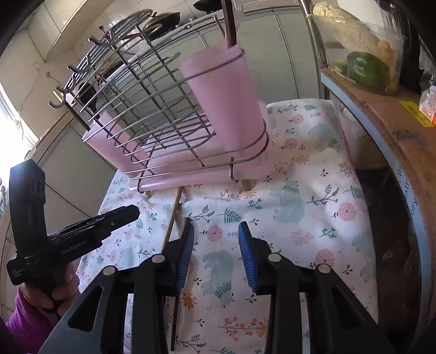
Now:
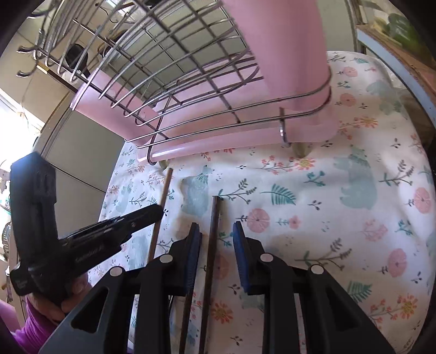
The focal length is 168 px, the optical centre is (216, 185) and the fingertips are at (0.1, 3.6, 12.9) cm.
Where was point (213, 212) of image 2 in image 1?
[184, 229]
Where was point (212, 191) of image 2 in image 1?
[184, 214]
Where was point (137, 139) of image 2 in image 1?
[130, 172]
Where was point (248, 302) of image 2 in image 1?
[208, 290]
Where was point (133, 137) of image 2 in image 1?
[127, 170]
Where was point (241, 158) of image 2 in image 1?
[205, 191]
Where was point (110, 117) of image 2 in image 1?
[112, 153]
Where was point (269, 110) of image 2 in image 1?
[223, 157]
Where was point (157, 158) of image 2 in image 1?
[145, 188]
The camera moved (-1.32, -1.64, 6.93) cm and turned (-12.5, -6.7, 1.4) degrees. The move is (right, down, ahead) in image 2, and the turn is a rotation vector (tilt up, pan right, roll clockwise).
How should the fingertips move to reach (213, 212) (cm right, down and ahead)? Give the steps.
In image 1: (184, 229)
Lens distortion: small
With the camera's turn undone = (184, 229) rotated by (12.5, 6.7, -1.4) degrees = (205, 191)
Parallax in y = 191 - 212 = -21 px
Pixels from centre = 191 - 185 = 6 px
Depth = (focal length * move down - pixels from centre * move ahead) / parallax = (168 * (-1.64) - 6 * 6.93) / (-21) = (-275.52 - 41.58) / (-21) = -317.1 / (-21) = 15.1 cm
Right of the camera = (x - centre x) * depth / focal length = (213 - 216) * 15.1 / 168 = -0.3 cm
Down from the camera = (y - centre y) * depth / focal length = (212 - 185) * 15.1 / 168 = 2.4 cm
From the fingertips = (right, down, depth) - fingertips = (-0.3, 2.4, 15.1) - (0.1, 3.6, 12.9) = (-0.4, -1.2, 2.2) cm
Between the fingers? no
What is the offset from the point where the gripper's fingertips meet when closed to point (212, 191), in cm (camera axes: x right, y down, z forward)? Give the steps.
In image 1: (184, 214)
Lens distortion: too large to triangulate
Depth ~ 17.5 cm
Right of the camera = (x - centre x) * depth / focal length = (212 - 216) * 17.5 / 168 = -0.4 cm
Down from the camera = (y - centre y) * depth / focal length = (191 - 185) * 17.5 / 168 = 0.6 cm
From the fingertips = (right, down, depth) - fingertips = (-0.4, 0.6, 17.5) - (0.1, 3.6, 12.9) = (-0.5, -3.0, 4.6) cm
Between the fingers? no
